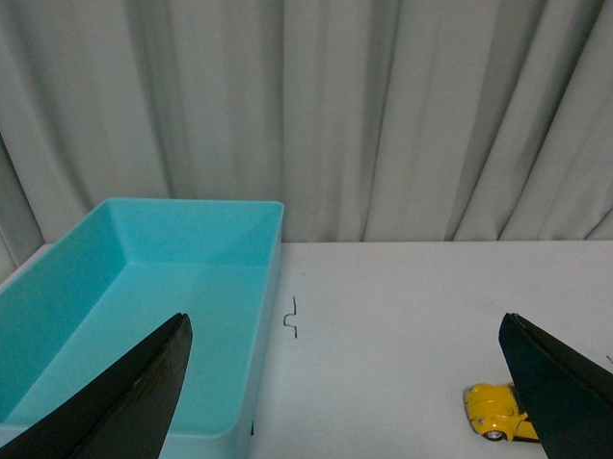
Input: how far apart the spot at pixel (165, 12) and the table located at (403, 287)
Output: Approximately 44.7 centimetres.
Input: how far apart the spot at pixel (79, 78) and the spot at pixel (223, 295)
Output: Approximately 32.2 centimetres.
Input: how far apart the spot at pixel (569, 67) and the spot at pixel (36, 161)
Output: Approximately 70.8 centimetres.
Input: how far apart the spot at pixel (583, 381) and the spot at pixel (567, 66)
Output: Approximately 55.0 centimetres.
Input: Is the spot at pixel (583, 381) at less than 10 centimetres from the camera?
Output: yes
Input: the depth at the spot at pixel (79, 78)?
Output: It's 46.9 centimetres away.
